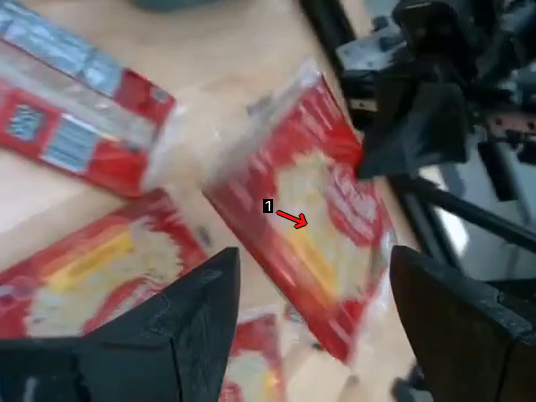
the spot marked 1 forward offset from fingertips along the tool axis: 10 cm
